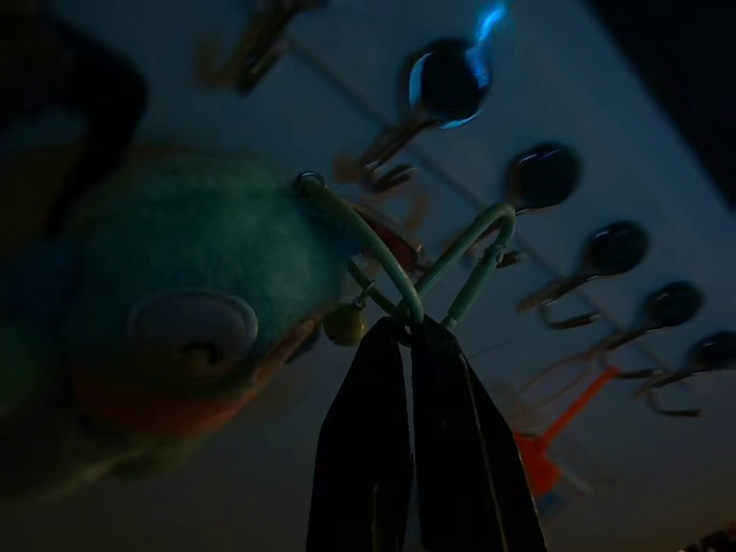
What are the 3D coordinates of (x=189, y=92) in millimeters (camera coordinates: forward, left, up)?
(112, 43, 44)

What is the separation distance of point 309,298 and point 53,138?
72 mm

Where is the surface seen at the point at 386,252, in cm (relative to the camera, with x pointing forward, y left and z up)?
(9.5, -0.4, 0.5)

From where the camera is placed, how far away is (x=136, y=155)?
4.50 inches

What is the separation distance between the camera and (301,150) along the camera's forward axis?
0.12m

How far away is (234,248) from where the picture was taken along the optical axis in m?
0.10

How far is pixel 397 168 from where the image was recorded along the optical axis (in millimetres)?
135

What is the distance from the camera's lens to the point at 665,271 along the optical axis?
0.578 feet

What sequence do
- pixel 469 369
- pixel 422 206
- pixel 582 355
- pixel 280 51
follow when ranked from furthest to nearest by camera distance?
1. pixel 582 355
2. pixel 422 206
3. pixel 280 51
4. pixel 469 369

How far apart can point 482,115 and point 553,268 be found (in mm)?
65

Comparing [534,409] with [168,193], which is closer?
[168,193]

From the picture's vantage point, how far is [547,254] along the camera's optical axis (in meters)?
0.16

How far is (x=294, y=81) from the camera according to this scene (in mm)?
116

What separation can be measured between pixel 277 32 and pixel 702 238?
162 millimetres

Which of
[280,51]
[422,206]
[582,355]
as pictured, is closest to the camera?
[280,51]

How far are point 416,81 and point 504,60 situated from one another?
24 mm

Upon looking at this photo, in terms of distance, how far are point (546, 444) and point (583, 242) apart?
4.59 inches

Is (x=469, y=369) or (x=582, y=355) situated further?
(x=582, y=355)

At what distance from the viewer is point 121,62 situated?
0.11 meters

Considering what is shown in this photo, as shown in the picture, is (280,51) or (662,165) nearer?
(280,51)

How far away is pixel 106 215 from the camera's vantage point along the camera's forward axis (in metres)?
0.10

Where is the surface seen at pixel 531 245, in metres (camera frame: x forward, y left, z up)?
(0.159, -0.055, 0.011)
